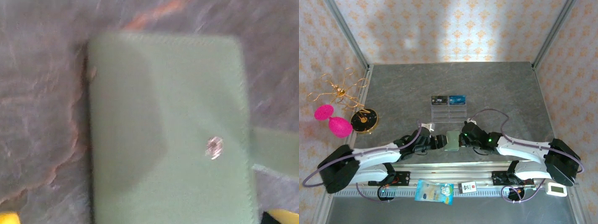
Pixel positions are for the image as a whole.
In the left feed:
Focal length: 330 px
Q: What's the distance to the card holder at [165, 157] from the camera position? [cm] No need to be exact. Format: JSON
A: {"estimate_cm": 14}
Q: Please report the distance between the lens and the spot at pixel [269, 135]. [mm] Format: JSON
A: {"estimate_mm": 166}
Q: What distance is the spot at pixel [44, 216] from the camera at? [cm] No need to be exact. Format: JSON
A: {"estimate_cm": 13}
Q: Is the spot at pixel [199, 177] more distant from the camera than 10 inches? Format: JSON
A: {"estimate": false}
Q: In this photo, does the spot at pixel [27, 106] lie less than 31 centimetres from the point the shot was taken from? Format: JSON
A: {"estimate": true}
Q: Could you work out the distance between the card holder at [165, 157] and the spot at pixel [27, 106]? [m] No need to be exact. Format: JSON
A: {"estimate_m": 0.06}
